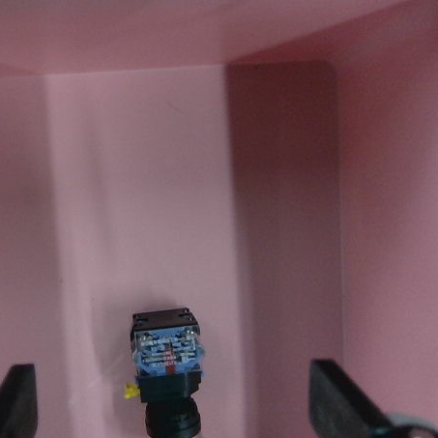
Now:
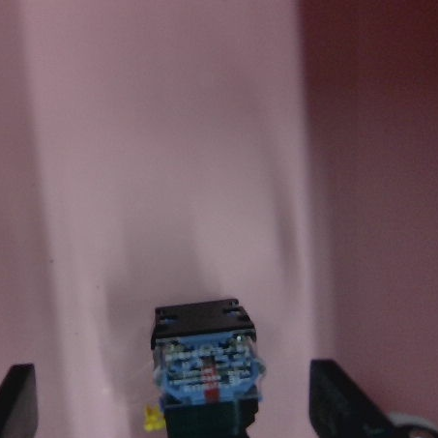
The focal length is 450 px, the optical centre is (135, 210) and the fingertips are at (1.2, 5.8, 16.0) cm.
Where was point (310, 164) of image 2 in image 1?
[237, 219]
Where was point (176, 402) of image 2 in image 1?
[147, 374]
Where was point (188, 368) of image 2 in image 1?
[155, 351]
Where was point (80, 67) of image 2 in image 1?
[86, 151]
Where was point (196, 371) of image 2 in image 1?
[160, 353]
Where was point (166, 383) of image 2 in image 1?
[140, 361]
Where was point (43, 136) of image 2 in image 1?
[59, 196]
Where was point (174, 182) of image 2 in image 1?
[146, 229]
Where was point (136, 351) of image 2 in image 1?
[119, 344]
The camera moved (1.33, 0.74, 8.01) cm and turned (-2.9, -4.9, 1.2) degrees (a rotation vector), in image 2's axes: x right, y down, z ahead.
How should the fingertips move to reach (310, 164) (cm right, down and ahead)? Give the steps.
In image 1: (237, 219)
Lens distortion: small
Without the rotation = (237, 219) rotated by (2.9, 4.9, -1.2) degrees = (278, 194)
Disparity in x = 278 - 310 = -32 px
Pixels from centre = 278 - 135 = 143 px
Depth = (focal length * move right - pixels from centre * move ahead) / disparity = (450 * 1.33 - 143 * 8.01) / (-32) = (598.5 - 1145.43) / (-32) = -546.93 / (-32) = 17.1 cm
Right of the camera = (x - centre x) * depth / focal length = (310 - 135) * 17.1 / 450 = 6.7 cm
Down from the camera = (y - centre y) * depth / focal length = (164 - 210) * 17.1 / 450 = -1.7 cm
Offset = (right, down, depth) - fingertips = (6.7, -1.7, 17.1) - (1.2, 5.8, 16.0) = (5.5, -7.5, 1.1) cm
Between the fingers? no
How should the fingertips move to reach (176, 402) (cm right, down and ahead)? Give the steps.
In image 1: (147, 374)
Lens distortion: small
Without the rotation = (147, 374) rotated by (2.9, 4.9, -1.2) degrees = (188, 349)
Disparity in y = 349 - 402 = -53 px
Pixels from centre = 349 - 210 = 139 px
Depth = (focal length * move down - pixels from centre * move ahead) / disparity = (450 * 0.74 - 139 * 8.01) / (-53) = (333 - 1113.39) / (-53) = -780.39 / (-53) = 14.7 cm
Right of the camera = (x - centre x) * depth / focal length = (176 - 135) * 14.7 / 450 = 1.3 cm
Down from the camera = (y - centre y) * depth / focal length = (402 - 210) * 14.7 / 450 = 6.3 cm
Offset = (right, down, depth) - fingertips = (1.3, 6.3, 14.7) - (1.2, 5.8, 16.0) = (0.1, 0.5, -1.3) cm
Between the fingers? yes
